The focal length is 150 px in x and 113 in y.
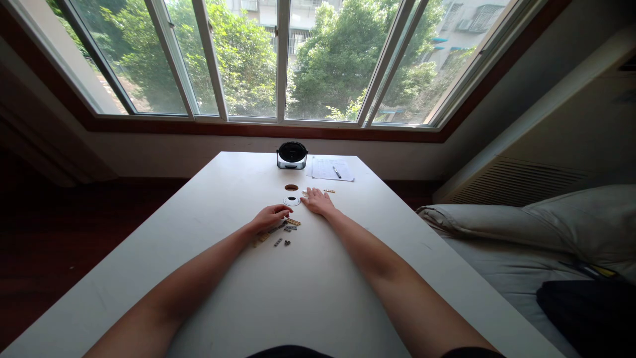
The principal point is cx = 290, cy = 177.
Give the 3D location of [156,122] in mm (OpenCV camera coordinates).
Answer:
(-1152, -632, 1334)

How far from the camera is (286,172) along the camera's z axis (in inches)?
32.28

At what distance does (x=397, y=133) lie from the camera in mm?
1541

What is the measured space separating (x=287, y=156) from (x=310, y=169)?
165 millimetres

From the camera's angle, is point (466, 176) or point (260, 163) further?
point (466, 176)

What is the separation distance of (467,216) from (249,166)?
131.2 centimetres

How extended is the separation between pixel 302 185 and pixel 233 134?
1218 mm

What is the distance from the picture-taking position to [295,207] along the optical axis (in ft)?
1.845

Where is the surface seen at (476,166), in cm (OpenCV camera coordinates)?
(181.0, -15.1, 150.6)

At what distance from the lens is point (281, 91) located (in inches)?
44.65

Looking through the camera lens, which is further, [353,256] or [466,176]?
[466,176]

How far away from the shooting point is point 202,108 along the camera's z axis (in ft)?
22.038

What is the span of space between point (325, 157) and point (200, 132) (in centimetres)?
118.7

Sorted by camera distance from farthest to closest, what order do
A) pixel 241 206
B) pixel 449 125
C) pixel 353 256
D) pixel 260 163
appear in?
pixel 449 125 > pixel 260 163 > pixel 241 206 > pixel 353 256

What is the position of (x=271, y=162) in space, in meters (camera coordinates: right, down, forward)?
(-0.114, -0.127, 0.949)

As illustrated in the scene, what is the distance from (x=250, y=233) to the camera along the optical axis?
400mm

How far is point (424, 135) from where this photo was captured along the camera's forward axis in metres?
1.567

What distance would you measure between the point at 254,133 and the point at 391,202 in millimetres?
1451

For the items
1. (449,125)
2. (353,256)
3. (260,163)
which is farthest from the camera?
(449,125)

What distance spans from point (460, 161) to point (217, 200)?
276.8 cm

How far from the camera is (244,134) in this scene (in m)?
1.548

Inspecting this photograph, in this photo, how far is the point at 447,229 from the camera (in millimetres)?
939
